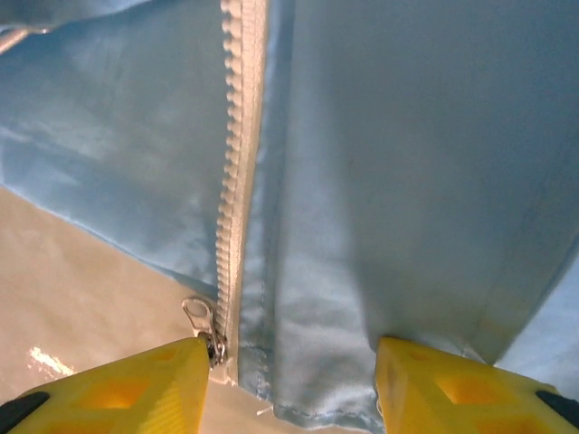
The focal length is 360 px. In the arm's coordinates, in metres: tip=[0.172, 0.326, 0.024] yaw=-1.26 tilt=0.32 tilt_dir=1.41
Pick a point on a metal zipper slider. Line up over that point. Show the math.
Metal zipper slider: pixel (206, 330)
Going straight down, the gripper lands at: (297, 342)
Gap right in the picture ≈ -0.032 m
Gap up in the picture ≈ -0.007 m (as if seen from straight overhead; perspective puts the point's pixel above the landing spot)
Picture right, in the arm's axes = (cos(yaw), sin(yaw)) = (cos(-1.26), sin(-1.26)) = (0.306, -0.952)
Picture up, in the arm's axes = (-sin(yaw), cos(yaw)) = (0.952, 0.306)
Move = gap right * picture right + gap up * picture up = -0.032 * (0.306, -0.952) + (-0.007) * (0.952, 0.306) = (-0.016, 0.028) m
Goal = tip + move = (0.172, 0.326) + (-0.016, 0.028) = (0.156, 0.354) m
Distance to move = sqrt((-0.016)^2 + 0.028^2) = 0.032 m
Lined up before moving (within 0.02 m)? 0.032 >= 0.02, so no
